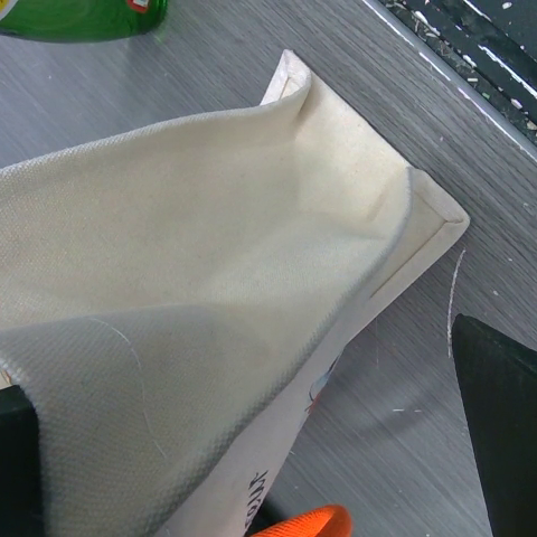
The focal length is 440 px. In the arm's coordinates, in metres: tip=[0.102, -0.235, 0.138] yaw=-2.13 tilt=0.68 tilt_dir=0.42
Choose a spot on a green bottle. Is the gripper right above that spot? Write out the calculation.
Green bottle: pixel (60, 21)
Spot straight below the gripper: (458, 206)
Error right in the picture: about -0.225 m
Error up in the picture: about 0.087 m
Picture right, in the arm's axes = (cos(yaw), sin(yaw)) = (cos(-2.13), sin(-2.13)) = (-0.531, -0.848)
Picture up, in the arm's axes = (-sin(yaw), cos(yaw)) = (0.848, -0.531)
Move = error right * picture right + error up * picture up = -0.225 * (-0.531, -0.848) + 0.087 * (0.848, -0.531) = (0.193, 0.145) m
New position = tip + move = (0.102, -0.235) + (0.193, 0.145) = (0.295, -0.090) m
Length of the move = sqrt(0.193^2 + 0.145^2) = 0.241 m
Lined up (within 0.02 m)? 0.241 >= 0.02, so no
